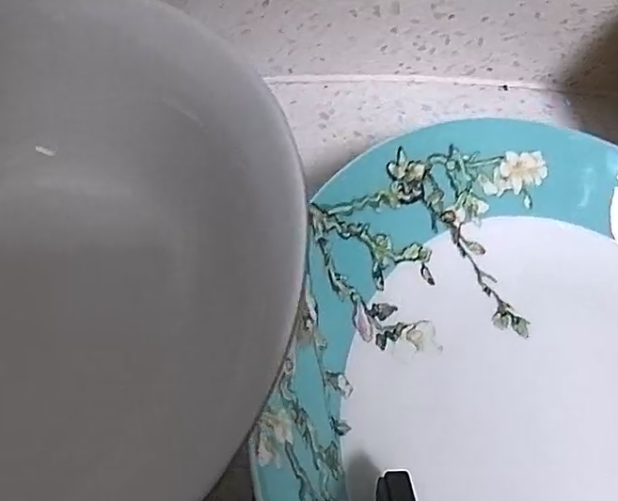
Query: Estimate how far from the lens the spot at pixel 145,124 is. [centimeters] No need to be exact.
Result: 16 centimeters
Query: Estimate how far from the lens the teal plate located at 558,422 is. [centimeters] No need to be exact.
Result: 16 centimeters
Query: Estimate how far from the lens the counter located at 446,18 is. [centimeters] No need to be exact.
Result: 23 centimeters
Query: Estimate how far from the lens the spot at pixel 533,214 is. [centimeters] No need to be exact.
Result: 19 centimeters
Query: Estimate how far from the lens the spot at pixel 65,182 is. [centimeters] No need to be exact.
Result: 17 centimeters
